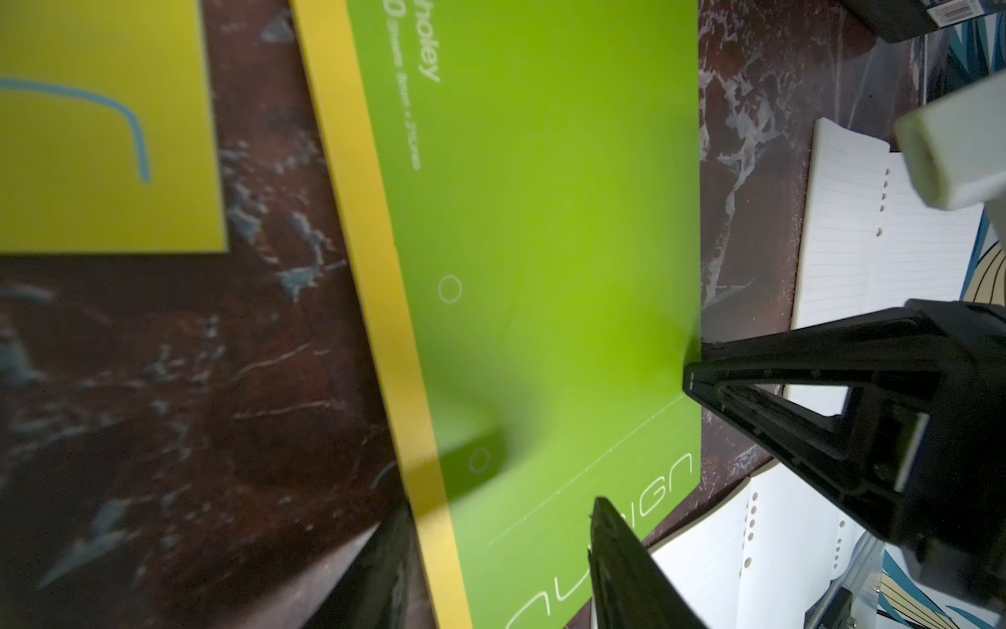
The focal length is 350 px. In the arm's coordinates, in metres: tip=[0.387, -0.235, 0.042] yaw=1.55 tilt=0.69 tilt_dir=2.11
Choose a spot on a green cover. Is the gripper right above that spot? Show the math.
Green cover: pixel (532, 103)
Where the gripper would land: (470, 481)
Error right in the image: about 0.021 m
Error up in the image: about 0.106 m
Image right, in the arm's axes = (cos(yaw), sin(yaw)) = (cos(1.55), sin(1.55)) = (0.021, 1.000)
Image up, in the arm's axes = (-sin(yaw), cos(yaw)) = (-1.000, 0.021)
Move = error right * image right + error up * image up = 0.021 * (0.021, 1.000) + 0.106 * (-1.000, 0.021) = (-0.106, 0.023) m
Target = tip + move = (0.387, -0.235) + (-0.106, 0.023) = (0.281, -0.212) m
Distance to move = sqrt((-0.106)^2 + 0.023^2) = 0.108 m
Lined up (within 0.02 m)? 0.108 >= 0.02, so no
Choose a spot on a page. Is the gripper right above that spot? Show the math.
Page: pixel (700, 557)
Where the gripper would land: (470, 481)
Error right in the image: about 0.155 m
Error up in the image: about -0.101 m
Image right, in the arm's axes = (cos(yaw), sin(yaw)) = (cos(1.55), sin(1.55)) = (0.021, 1.000)
Image up, in the arm's axes = (-sin(yaw), cos(yaw)) = (-1.000, 0.021)
Move = error right * image right + error up * image up = 0.155 * (0.021, 1.000) + (-0.101) * (-1.000, 0.021) = (0.104, 0.153) m
Target = tip + move = (0.387, -0.235) + (0.104, 0.153) = (0.491, -0.082) m
Distance to move = sqrt(0.104^2 + 0.153^2) = 0.185 m
Lined up (within 0.02 m)? 0.185 >= 0.02, so no
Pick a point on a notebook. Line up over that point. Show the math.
Notebook: pixel (885, 250)
Where the gripper would land: (470, 481)
Error right in the image: about 0.425 m
Error up in the image: about 0.073 m
Image right, in the arm's axes = (cos(yaw), sin(yaw)) = (cos(1.55), sin(1.55)) = (0.021, 1.000)
Image up, in the arm's axes = (-sin(yaw), cos(yaw)) = (-1.000, 0.021)
Move = error right * image right + error up * image up = 0.425 * (0.021, 1.000) + 0.073 * (-1.000, 0.021) = (-0.064, 0.427) m
Target = tip + move = (0.387, -0.235) + (-0.064, 0.427) = (0.323, 0.192) m
Distance to move = sqrt((-0.064)^2 + 0.427^2) = 0.432 m
Lined up to begin with (within 0.02 m)? 0.432 >= 0.02, so no
